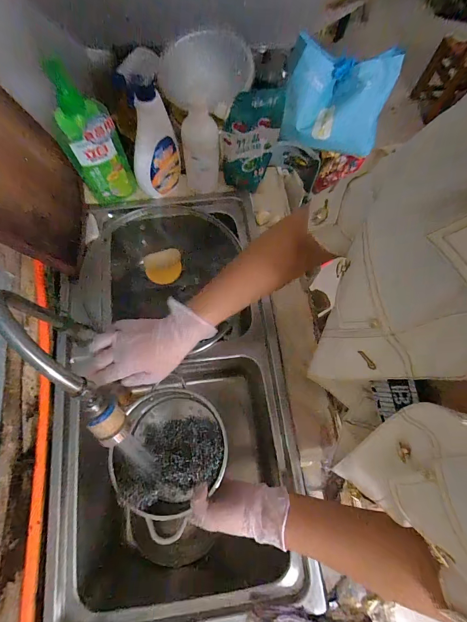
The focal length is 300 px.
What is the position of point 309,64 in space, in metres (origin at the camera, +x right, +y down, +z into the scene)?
(0.197, -0.639, 0.783)

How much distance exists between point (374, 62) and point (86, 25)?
2.441 ft

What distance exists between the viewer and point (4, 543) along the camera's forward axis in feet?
1.486

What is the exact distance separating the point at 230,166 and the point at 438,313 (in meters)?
0.498

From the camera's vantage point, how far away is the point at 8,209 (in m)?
0.492

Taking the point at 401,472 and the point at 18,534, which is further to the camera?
the point at 18,534

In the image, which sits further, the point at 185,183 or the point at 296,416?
the point at 185,183

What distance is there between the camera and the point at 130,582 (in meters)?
0.469

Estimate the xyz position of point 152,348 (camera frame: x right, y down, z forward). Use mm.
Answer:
(-105, 49, 393)

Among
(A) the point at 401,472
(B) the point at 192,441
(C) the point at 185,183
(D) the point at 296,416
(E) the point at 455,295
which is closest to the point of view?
(E) the point at 455,295

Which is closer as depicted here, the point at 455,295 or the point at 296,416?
the point at 455,295

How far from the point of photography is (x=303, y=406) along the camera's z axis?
21.22 inches

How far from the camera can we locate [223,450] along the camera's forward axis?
1.393ft

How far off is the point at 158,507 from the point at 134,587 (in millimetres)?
189

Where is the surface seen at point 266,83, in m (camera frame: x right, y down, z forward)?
(0.095, -0.656, 0.874)

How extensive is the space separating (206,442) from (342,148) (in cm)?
95.8

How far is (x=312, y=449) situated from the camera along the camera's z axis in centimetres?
50.7

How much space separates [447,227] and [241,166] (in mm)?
483

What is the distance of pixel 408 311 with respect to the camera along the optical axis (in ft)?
0.809

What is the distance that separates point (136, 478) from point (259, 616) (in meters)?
0.263

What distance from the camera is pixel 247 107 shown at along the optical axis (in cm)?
52.3

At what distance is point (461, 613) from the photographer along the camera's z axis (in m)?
0.263

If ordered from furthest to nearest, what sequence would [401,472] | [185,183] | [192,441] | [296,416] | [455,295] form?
[185,183] > [296,416] > [192,441] > [401,472] > [455,295]
